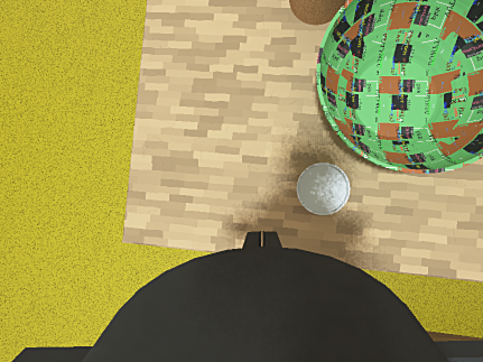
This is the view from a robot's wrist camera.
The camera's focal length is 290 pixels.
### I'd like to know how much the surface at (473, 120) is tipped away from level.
About 54 degrees.

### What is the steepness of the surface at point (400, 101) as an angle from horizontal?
About 0 degrees.

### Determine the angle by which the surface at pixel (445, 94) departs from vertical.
About 49 degrees.

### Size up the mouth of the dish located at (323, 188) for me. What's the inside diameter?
About 0.053 m.

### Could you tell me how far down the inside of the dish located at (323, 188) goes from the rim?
About 0.008 m.

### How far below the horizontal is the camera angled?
About 79 degrees.

